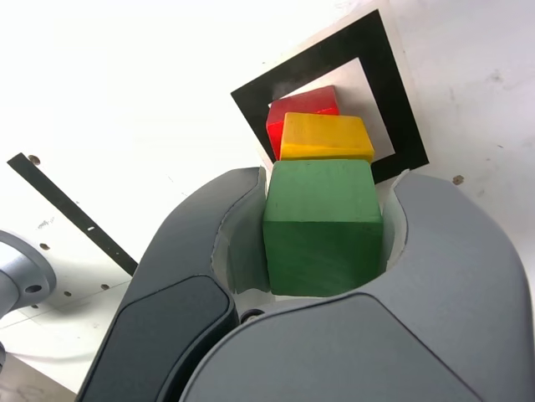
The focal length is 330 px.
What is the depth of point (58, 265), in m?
0.327
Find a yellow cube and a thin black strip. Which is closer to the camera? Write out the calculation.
Yellow cube: at (311, 136), depth ~ 14.8 cm
Thin black strip: at (19, 162), depth ~ 25.9 cm
Comparison: 14.8 < 25.9
Closer to the camera: yellow cube
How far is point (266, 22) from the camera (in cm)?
18.5
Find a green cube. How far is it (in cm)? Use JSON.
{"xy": [326, 243], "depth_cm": 10.5}
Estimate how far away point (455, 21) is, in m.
0.176
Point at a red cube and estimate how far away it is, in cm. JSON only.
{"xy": [318, 100], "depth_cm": 18.6}
